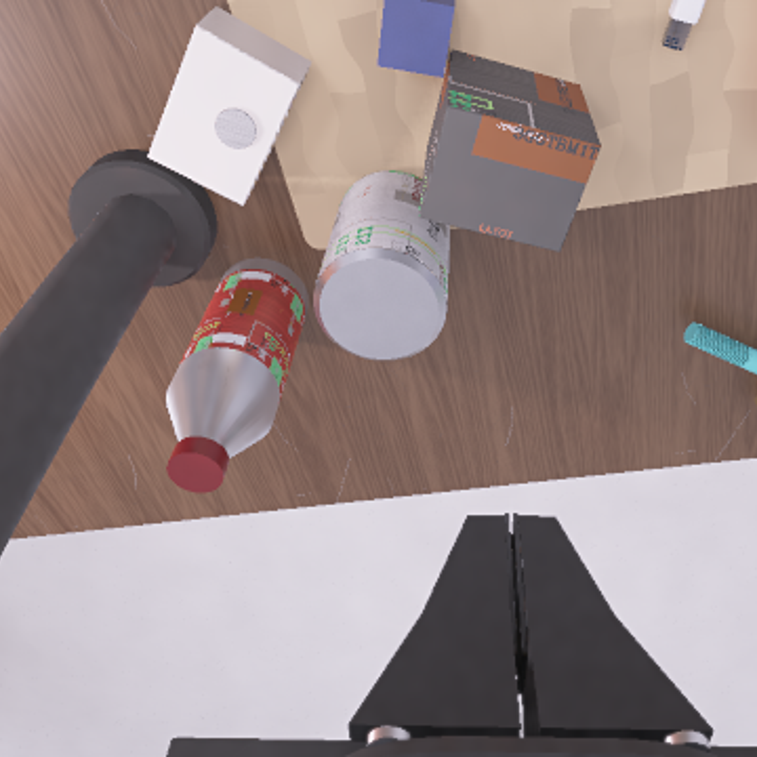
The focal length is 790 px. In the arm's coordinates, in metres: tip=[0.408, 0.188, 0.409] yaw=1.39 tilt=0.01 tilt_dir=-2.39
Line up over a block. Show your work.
Block: pixel (415, 36)
Going straight down, the gripper lands at: (483, 13)
Gap right in the image: about -0.036 m
Gap up in the image: about -0.005 m
Image right, in the arm's axes = (cos(yaw), sin(yaw)) = (cos(1.39), sin(1.39)) = (0.180, 0.984)
Image up, in the arm's axes = (-sin(yaw), cos(yaw)) = (-0.984, 0.180)
Move = gap right * image right + gap up * image up = -0.036 * (0.180, 0.984) + (-0.005) * (-0.984, 0.180) = (-0.002, -0.036) m
Goal = tip + move = (0.408, 0.188) + (-0.002, -0.036) = (0.406, 0.152) m
Length of the move = sqrt((-0.002)^2 + (-0.036)^2) = 0.036 m
Lined up already (within 0.02 m)? 0.036 >= 0.02, so no
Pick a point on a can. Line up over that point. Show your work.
Can: pixel (383, 270)
Going straight down, the gripper lands at: (483, 13)
Gap right in the image: about -0.050 m
Gap up in the image: about -0.103 m
Image right, in the arm's axes = (cos(yaw), sin(yaw)) = (cos(1.39), sin(1.39)) = (0.180, 0.984)
Image up, in the arm's axes = (-sin(yaw), cos(yaw)) = (-0.984, 0.180)
Move = gap right * image right + gap up * image up = -0.050 * (0.180, 0.984) + (-0.103) * (-0.984, 0.180) = (0.092, -0.068) m
Goal = tip + move = (0.408, 0.188) + (0.092, -0.068) = (0.500, 0.120) m
Length of the move = sqrt(0.092^2 + (-0.068)^2) = 0.114 m
Lined up already (within 0.02 m)? 0.114 >= 0.02, so no
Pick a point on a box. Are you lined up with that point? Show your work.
Box: pixel (507, 152)
Going straight down, the gripper lands at: (483, 13)
Gap right in the image: about 0.013 m
Gap up in the image: about -0.042 m
Image right, in the arm's axes = (cos(yaw), sin(yaw)) = (cos(1.39), sin(1.39)) = (0.180, 0.984)
Image up, in the arm's axes = (-sin(yaw), cos(yaw)) = (-0.984, 0.180)
Move = gap right * image right + gap up * image up = 0.013 * (0.180, 0.984) + (-0.042) * (-0.984, 0.180) = (0.044, 0.005) m
Goal = tip + move = (0.408, 0.188) + (0.044, 0.005) = (0.452, 0.193) m
Length of the move = sqrt(0.044^2 + 0.005^2) = 0.044 m
Lined up (within 0.02 m)? 0.044 >= 0.02, so no
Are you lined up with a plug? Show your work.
Plug: pixel (682, 22)
Going straight down, the gripper lands at: (483, 13)
Gap right in the image: about 0.110 m
Gap up in the image: about 0.000 m
Image right, in the arm's axes = (cos(yaw), sin(yaw)) = (cos(1.39), sin(1.39)) = (0.180, 0.984)
Image up, in the arm's axes = (-sin(yaw), cos(yaw)) = (-0.984, 0.180)
Move = gap right * image right + gap up * image up = 0.110 * (0.180, 0.984) + 0.000 * (-0.984, 0.180) = (0.020, 0.108) m
Goal = tip + move = (0.408, 0.188) + (0.020, 0.108) = (0.428, 0.296) m
Length of the move = sqrt(0.020^2 + 0.108^2) = 0.110 m
Lined up (within 0.02 m)? 0.110 >= 0.02, so no
